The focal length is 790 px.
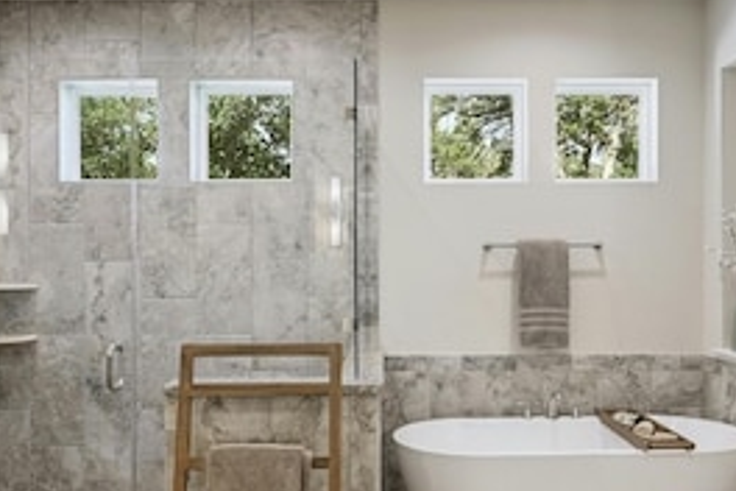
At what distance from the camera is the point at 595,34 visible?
161 inches

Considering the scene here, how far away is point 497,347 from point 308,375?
1.68m

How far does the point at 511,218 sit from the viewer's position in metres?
4.09

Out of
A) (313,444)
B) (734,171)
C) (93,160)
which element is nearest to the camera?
(313,444)

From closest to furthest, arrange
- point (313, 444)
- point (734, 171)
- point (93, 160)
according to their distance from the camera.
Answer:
1. point (313, 444)
2. point (93, 160)
3. point (734, 171)

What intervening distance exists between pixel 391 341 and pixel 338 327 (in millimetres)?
1274

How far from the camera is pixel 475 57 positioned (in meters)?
4.11

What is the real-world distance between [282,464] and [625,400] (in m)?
2.22

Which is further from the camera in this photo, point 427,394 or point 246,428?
point 427,394

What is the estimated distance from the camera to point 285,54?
410 cm

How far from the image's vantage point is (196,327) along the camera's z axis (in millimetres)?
2742

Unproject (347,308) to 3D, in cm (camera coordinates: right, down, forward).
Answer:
(-7, 23, 287)

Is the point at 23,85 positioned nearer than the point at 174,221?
No

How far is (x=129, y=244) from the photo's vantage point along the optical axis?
2.83m

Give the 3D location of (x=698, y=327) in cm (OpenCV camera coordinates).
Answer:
(171, 43, 403)

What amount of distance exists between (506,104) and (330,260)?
70.5 inches

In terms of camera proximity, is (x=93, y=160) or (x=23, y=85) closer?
(x=93, y=160)

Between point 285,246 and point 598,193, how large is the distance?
1971 millimetres

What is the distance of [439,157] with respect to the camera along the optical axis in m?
4.18

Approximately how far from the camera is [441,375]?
401cm

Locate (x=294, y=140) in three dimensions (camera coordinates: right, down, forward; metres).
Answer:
(-0.27, -0.38, 2.96)

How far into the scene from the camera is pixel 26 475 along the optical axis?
3.38 m

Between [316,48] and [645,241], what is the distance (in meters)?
1.97
